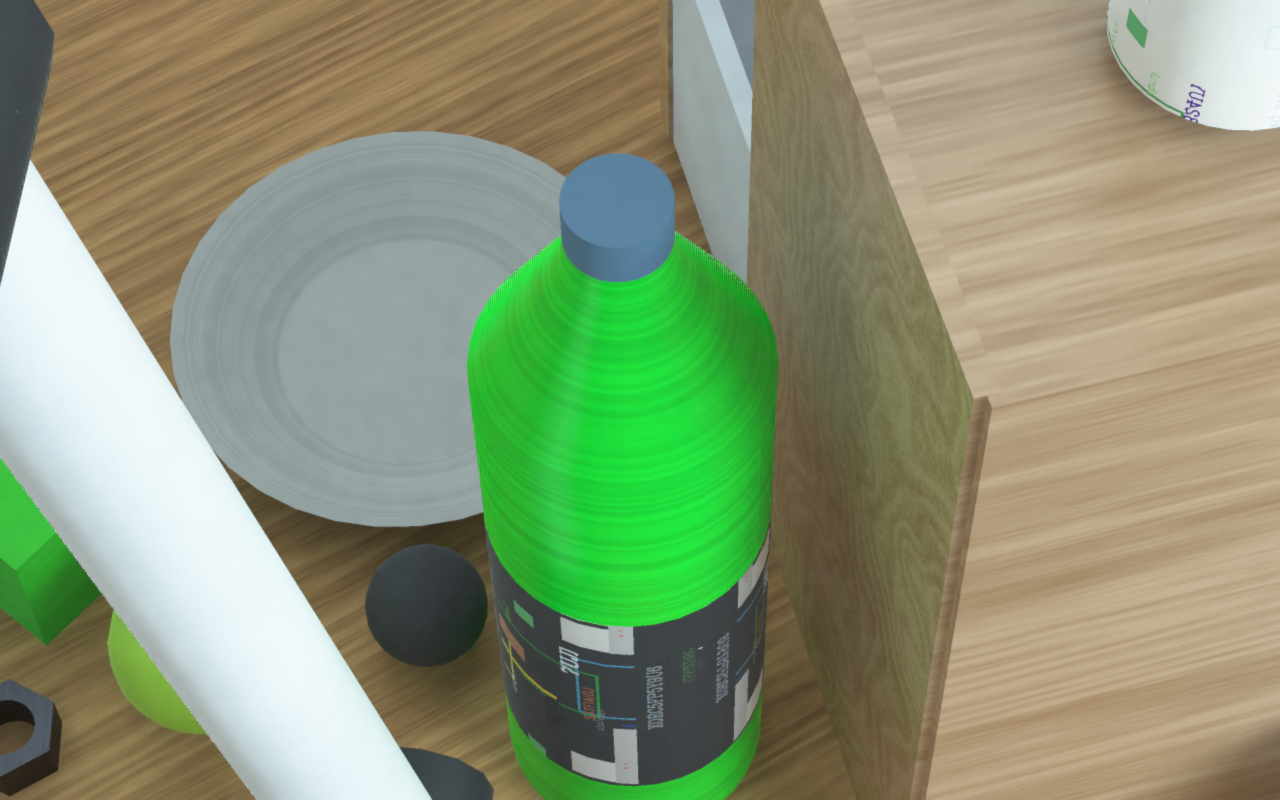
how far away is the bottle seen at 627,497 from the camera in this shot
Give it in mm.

803 mm

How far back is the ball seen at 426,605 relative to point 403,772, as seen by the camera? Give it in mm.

176 mm

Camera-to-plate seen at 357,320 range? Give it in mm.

1108 mm

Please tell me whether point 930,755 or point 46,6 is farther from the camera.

point 46,6

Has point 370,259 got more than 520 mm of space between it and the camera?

yes

